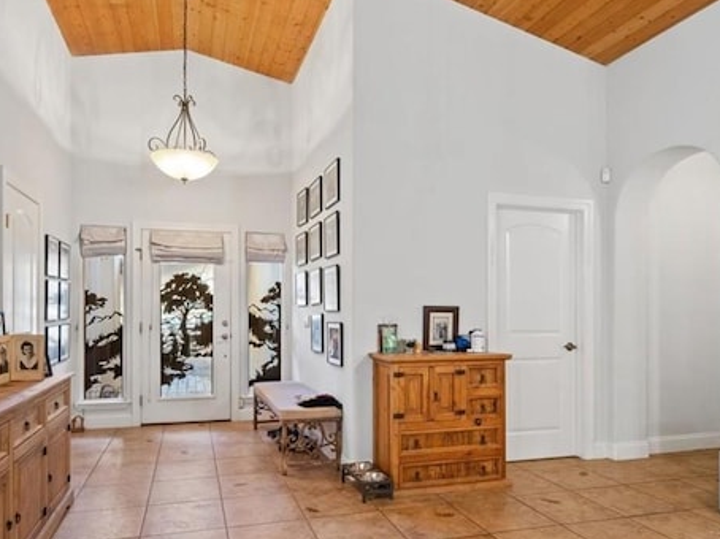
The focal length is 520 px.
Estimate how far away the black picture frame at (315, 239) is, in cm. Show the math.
Opposite edges: (314, 223), (314, 260)
Actual size ≈ 35.4 cm
Size in the image = 260 − 223 = 37 px
Depth = focal length × actual size ÷ size in the image = 520 × 35.4 ÷ 37 = 497.5 cm
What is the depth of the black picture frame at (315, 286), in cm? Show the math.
Opposite edges: (315, 268), (315, 305)
Actual size ≈ 35.0 cm
Size in the image = 305 − 268 = 37 px
Depth = focal length × actual size ÷ size in the image = 520 × 35.0 ÷ 37 = 491.9 cm
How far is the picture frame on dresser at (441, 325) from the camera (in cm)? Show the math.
Opposite edges: (440, 305), (440, 349)
Actual size ≈ 34.0 cm
Size in the image = 349 − 305 = 44 px
Depth = focal length × actual size ÷ size in the image = 520 × 34.0 ÷ 44 = 401.8 cm
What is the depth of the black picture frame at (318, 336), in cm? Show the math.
Opposite edges: (317, 313), (317, 353)
Actual size ≈ 37.1 cm
Size in the image = 353 − 313 = 40 px
Depth = focal length × actual size ÷ size in the image = 520 × 37.1 ÷ 40 = 482.3 cm
